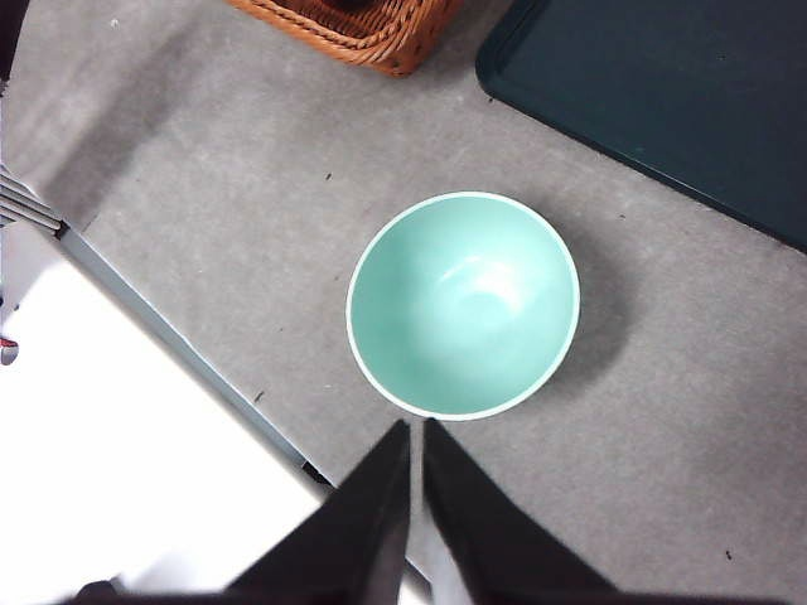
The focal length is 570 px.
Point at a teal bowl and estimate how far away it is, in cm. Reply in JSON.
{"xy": [463, 293], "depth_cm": 32.9}
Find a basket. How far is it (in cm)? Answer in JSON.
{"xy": [387, 37], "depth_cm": 33.7}
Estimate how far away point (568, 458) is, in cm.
30.1
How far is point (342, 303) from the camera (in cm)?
36.9
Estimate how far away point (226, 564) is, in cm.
34.3
